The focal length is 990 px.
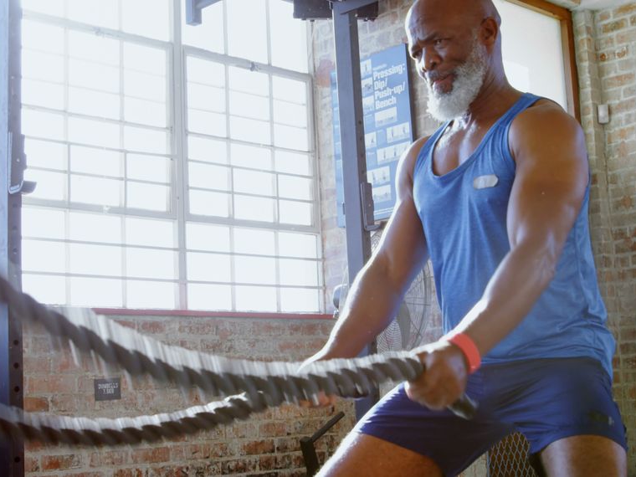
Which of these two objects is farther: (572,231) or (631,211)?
(631,211)

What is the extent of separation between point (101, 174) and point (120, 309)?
1126 millimetres

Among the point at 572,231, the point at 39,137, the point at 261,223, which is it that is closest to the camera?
the point at 572,231

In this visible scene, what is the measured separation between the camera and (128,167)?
6346 mm

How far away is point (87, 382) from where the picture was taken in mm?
5202

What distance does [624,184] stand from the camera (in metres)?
6.45

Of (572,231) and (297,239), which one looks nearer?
(572,231)

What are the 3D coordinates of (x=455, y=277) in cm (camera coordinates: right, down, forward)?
(28, 8, 198)

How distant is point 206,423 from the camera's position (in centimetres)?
122

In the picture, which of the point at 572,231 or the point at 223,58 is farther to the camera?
the point at 223,58

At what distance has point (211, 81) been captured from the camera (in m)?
6.86

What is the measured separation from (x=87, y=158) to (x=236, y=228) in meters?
1.20

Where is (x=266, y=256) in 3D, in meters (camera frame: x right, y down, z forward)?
(-0.37, 0.13, 7.01)

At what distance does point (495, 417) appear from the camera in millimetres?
1893

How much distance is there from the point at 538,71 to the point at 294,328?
7.60 ft

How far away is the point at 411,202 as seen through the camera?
2165mm

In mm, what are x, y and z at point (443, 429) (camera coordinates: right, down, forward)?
(244, 370, 1910)

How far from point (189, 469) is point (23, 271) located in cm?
147

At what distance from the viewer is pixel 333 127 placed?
7.17 m

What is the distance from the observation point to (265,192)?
280 inches

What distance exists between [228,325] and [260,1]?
105 inches

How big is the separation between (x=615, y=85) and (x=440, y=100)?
4901 mm

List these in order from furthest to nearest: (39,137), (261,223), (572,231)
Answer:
(261,223)
(39,137)
(572,231)
